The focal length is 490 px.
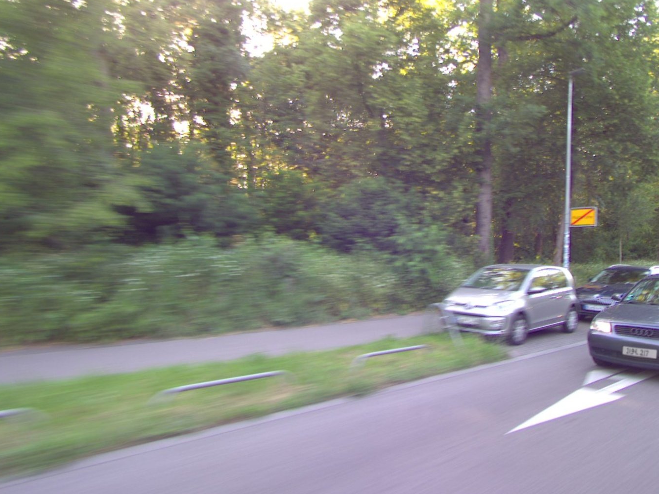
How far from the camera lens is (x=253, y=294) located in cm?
1030

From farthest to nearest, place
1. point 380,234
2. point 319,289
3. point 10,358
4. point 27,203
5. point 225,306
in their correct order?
point 380,234
point 319,289
point 225,306
point 27,203
point 10,358

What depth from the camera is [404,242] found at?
13285 millimetres

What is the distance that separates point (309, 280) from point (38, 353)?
554 centimetres

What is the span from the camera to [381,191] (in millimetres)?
15367

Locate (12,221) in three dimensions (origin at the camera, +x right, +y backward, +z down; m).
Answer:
(-5.61, -8.96, -0.44)

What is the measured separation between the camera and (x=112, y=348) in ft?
25.0

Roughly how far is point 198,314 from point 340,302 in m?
3.53

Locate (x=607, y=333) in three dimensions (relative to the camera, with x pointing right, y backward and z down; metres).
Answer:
(3.89, -6.55, 1.16)

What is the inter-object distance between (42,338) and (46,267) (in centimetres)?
119

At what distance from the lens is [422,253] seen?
13096 millimetres

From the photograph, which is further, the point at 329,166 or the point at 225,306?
the point at 329,166

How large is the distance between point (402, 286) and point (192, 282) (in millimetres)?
5644

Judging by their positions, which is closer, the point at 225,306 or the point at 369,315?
the point at 225,306

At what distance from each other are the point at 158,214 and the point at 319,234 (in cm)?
499

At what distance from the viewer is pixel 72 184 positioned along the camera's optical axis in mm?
11007

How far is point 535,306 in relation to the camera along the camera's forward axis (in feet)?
30.3

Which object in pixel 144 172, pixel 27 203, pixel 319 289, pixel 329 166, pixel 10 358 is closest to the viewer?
pixel 10 358

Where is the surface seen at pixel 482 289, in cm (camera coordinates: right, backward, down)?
(302, -943, 80)

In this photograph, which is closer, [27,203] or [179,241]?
[27,203]

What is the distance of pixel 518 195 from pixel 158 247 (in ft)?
53.3

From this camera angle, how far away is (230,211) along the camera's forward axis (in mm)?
12059

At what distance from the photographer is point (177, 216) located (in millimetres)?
11476
